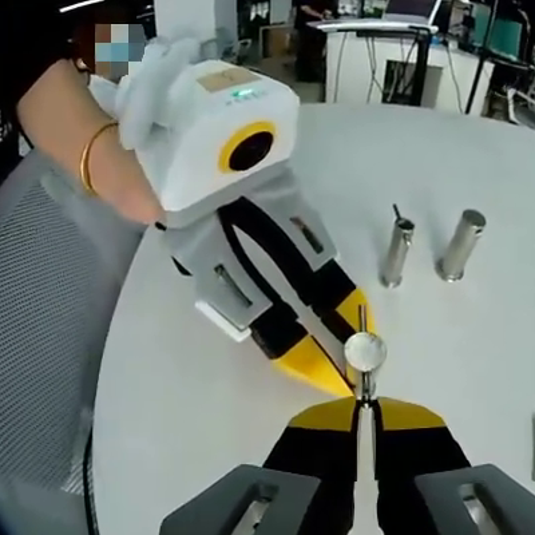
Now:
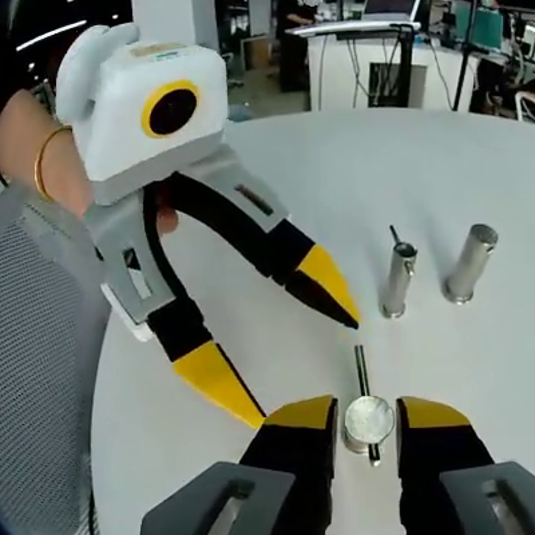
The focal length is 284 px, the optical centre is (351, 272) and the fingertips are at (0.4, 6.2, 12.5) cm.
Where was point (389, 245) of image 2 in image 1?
[391, 220]
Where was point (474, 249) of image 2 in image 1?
[464, 232]
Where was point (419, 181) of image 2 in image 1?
[423, 173]
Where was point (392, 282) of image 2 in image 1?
[391, 253]
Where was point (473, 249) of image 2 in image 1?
[464, 232]
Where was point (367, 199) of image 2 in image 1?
[375, 183]
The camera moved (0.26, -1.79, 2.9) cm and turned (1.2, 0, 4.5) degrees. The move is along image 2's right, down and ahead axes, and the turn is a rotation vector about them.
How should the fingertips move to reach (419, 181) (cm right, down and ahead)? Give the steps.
Same point in image 1: (423, 173)
Lens distortion: small
Without the rotation = (423, 173) rotated by (-1.2, 0, -4.5) degrees = (415, 174)
Shift in y = 174 − 181 = -7 px, too small to triangulate
Depth ≈ 31.3 cm
Right of the camera ≈ 7.8 cm
Down from the camera ≈ -10.7 cm
Offset = (right, down, depth) − fingertips = (7.8, -10.7, 31.3) − (0.4, 6.2, 12.5) = (7.4, -16.9, 18.8) cm
Between the fingers? no
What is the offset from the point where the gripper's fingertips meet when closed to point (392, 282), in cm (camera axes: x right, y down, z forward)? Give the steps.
Same point in image 1: (391, 253)
Lens distortion: small
Without the rotation = (391, 253) rotated by (-1.2, 0, -4.5) degrees = (390, 256)
Shift in y = 256 − 282 = -26 px
Pixels from centre = 256 − 272 = -16 px
Depth = (focal length × move down − pixels from centre × move ahead) / shift = (284 × (-1.79) − (-16) × 2.9) / (-26) = (-508.36 − (-46.4)) / (-26) = -461.96 / (-26) = 17.8 cm
Right of the camera = (x − centre x) × depth / focal length = (392 − 351) × 17.8 / 284 = 2.6 cm
Down from the camera = (y − centre y) × depth / focal length = (282 − 272) × 17.8 / 284 = 0.6 cm
Offset = (right, down, depth) − fingertips = (2.6, 0.6, 17.8) − (0.4, 6.2, 12.5) = (2.2, -5.6, 5.3) cm
Between the fingers? no
